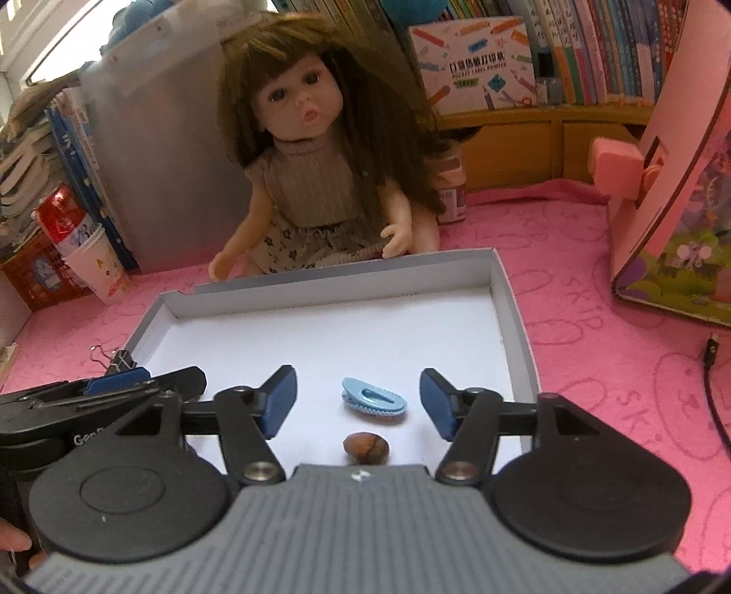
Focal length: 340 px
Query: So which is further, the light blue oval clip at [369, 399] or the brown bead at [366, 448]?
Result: the light blue oval clip
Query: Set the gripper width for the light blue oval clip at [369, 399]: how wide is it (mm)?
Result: about 16 millimeters
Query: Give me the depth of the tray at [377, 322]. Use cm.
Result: about 24.2 centimeters
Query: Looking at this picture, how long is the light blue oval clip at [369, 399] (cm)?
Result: about 3.6 centimeters
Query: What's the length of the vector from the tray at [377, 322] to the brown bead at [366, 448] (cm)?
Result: about 9.9 centimeters
